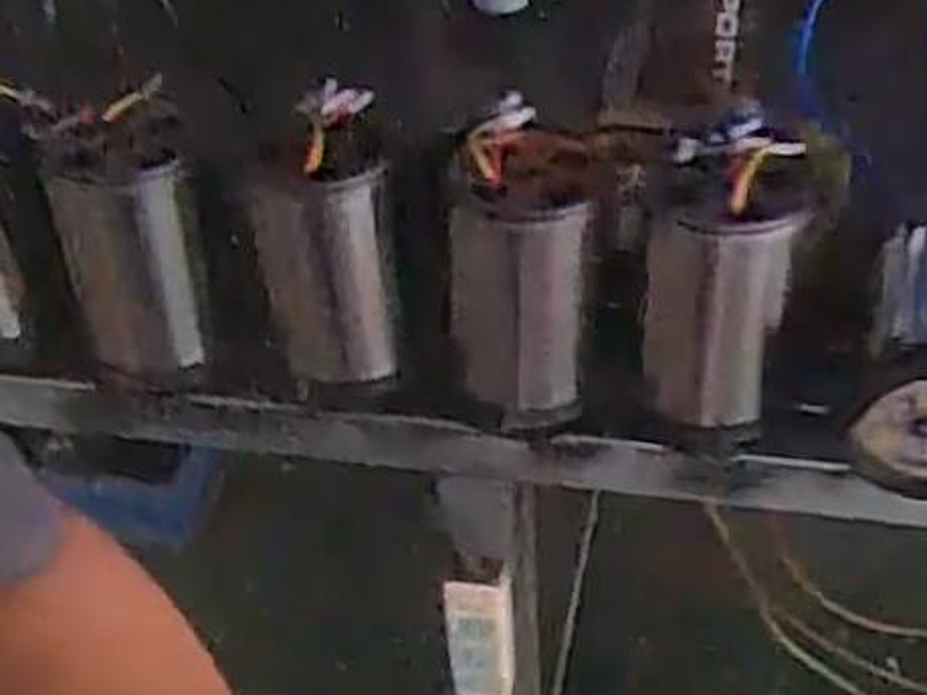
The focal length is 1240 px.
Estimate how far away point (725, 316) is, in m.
0.880
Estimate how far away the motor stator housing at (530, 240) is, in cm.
95.1
